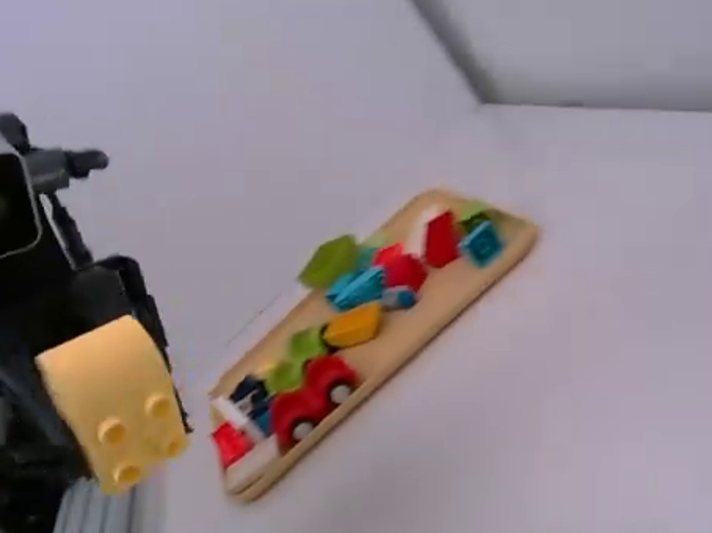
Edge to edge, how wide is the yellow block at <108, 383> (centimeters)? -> 3.2 centimeters, roughly.
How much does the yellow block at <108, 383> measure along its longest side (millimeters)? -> It's 48 millimeters long.
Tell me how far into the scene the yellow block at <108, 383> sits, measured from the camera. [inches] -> Around 7.3 inches.
